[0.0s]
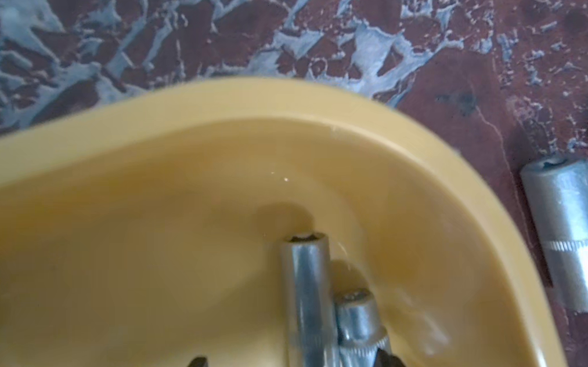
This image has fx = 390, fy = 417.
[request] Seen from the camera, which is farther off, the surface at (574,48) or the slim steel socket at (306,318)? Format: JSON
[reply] {"estimate": "surface at (574,48)"}
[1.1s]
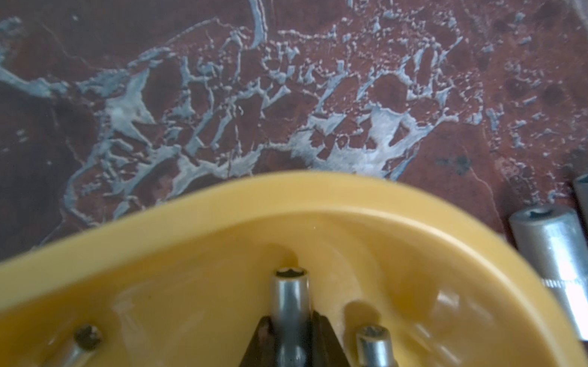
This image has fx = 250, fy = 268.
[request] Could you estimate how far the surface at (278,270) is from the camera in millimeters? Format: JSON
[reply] {"estimate_mm": 86}
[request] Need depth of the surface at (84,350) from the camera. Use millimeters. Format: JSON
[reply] {"estimate_mm": 85}
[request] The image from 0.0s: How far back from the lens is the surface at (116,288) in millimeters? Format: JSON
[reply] {"estimate_mm": 114}
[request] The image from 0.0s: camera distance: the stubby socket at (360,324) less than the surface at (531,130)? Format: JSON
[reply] {"estimate": true}
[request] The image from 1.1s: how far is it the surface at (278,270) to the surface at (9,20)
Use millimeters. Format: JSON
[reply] {"estimate_mm": 134}
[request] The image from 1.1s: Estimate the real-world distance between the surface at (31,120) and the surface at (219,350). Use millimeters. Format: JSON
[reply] {"estimate_mm": 109}
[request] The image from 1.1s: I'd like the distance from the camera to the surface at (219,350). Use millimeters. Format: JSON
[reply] {"estimate_mm": 97}
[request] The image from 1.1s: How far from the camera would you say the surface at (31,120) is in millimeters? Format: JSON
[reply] {"estimate_mm": 95}
